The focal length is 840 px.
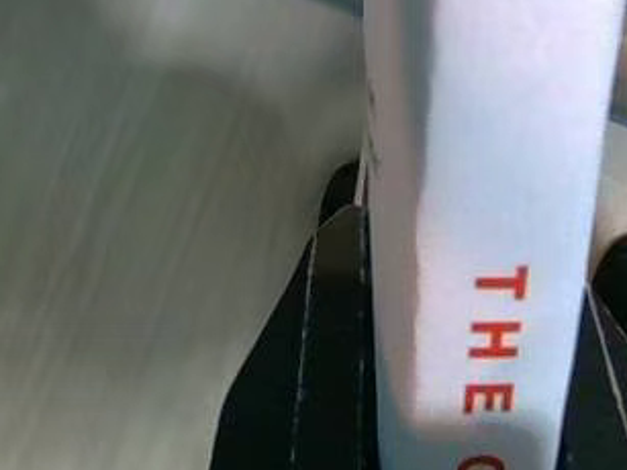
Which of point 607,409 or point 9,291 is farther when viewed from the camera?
point 9,291

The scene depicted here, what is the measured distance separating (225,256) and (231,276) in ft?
0.055

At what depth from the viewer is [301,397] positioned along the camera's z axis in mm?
72

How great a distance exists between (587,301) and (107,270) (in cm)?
60.9

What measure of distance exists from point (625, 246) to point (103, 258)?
0.417 meters

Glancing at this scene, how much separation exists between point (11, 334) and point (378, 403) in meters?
0.643

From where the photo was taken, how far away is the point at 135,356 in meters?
0.671

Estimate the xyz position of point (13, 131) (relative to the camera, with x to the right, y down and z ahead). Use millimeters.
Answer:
(-227, -80, 643)

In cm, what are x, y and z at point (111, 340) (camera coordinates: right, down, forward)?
(-15.5, 8.0, 66.8)

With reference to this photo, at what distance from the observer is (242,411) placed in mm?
71

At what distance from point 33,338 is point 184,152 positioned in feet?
0.598

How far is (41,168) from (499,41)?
0.635 meters

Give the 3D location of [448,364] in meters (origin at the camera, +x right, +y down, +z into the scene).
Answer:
(0.010, 0.009, 0.059)

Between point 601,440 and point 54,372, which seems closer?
point 601,440

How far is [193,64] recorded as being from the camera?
2.099 ft

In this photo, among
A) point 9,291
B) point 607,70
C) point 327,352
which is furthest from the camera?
point 9,291

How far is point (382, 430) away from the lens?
6.5cm

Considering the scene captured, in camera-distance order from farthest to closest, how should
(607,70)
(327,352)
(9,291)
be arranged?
(9,291) → (327,352) → (607,70)

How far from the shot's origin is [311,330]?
0.248 feet

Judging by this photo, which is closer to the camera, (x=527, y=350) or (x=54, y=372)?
(x=527, y=350)

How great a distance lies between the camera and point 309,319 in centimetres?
7.6

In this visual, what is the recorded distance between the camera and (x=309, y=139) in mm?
658

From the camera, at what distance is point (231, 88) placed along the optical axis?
0.645 metres
